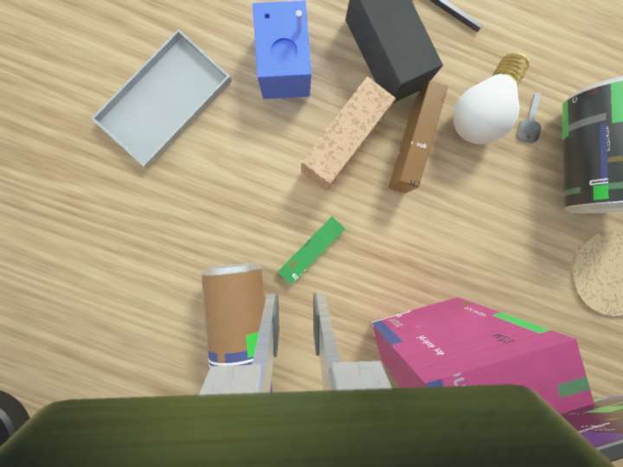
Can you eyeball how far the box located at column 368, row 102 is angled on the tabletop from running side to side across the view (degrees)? 53
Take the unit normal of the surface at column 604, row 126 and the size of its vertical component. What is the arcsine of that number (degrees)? 35
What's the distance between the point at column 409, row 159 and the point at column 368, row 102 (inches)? 2.5
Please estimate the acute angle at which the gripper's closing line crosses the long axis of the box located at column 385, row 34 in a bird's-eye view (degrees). 65
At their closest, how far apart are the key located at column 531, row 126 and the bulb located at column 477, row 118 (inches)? 1.1
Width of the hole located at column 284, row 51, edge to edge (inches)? 0.9
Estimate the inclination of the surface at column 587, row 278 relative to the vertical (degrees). 90
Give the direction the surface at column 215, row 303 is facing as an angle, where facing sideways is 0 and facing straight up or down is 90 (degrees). 66
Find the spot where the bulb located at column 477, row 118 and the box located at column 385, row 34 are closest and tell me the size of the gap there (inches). 1.2
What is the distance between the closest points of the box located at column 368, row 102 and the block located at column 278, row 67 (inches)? 1.5
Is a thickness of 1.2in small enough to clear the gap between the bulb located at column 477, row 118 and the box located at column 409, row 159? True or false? false
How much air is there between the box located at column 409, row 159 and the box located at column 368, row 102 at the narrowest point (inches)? 1.0
